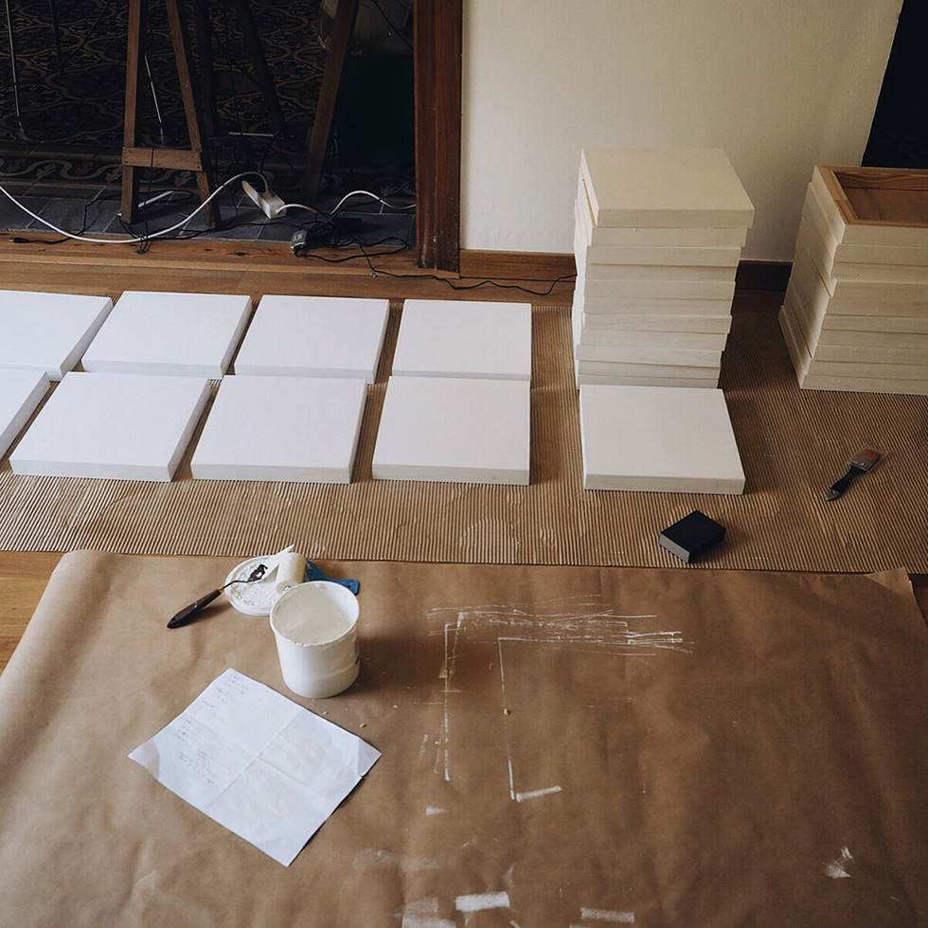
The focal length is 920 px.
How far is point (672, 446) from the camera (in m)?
1.842
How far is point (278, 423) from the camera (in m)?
1.840
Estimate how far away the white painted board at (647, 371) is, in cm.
202.1
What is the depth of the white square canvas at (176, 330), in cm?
212.5
